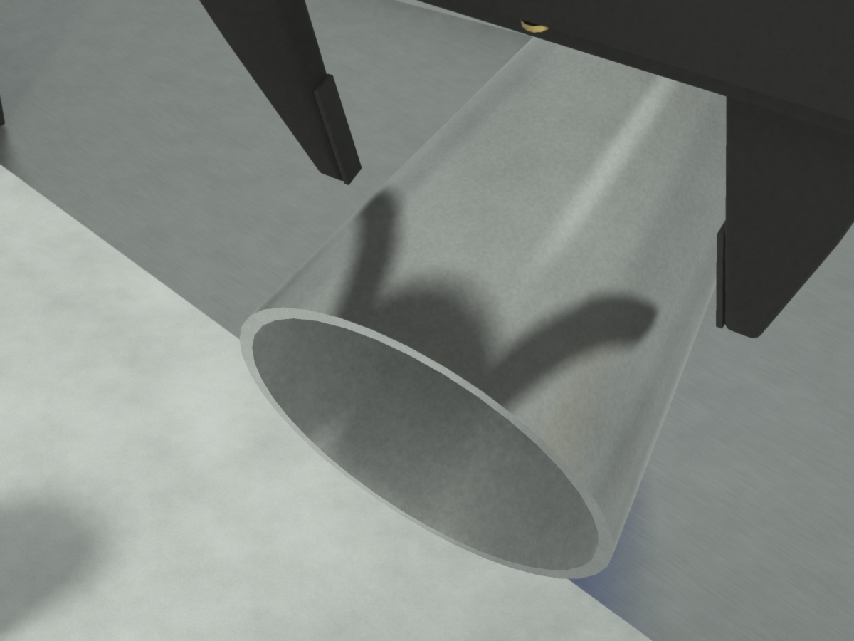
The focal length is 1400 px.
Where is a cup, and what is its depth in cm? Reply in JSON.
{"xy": [515, 305], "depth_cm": 24.2}
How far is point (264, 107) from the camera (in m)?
2.692
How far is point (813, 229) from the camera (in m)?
0.220
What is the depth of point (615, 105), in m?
0.270
